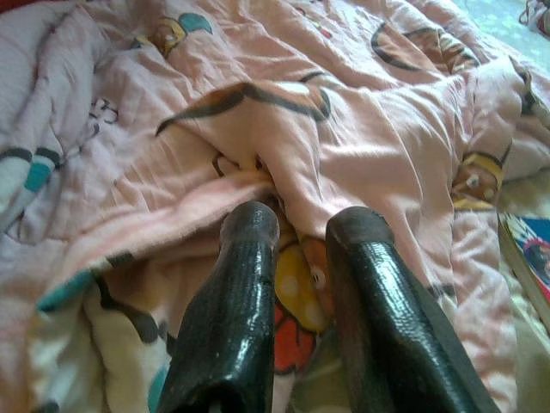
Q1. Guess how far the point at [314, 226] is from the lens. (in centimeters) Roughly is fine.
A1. It's about 21cm away.

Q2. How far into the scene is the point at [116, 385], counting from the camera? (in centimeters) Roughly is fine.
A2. The point at [116, 385] sits about 17cm away.

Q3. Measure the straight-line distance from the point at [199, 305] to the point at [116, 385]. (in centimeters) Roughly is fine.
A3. Close to 14cm.

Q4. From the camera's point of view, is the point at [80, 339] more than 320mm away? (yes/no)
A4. No

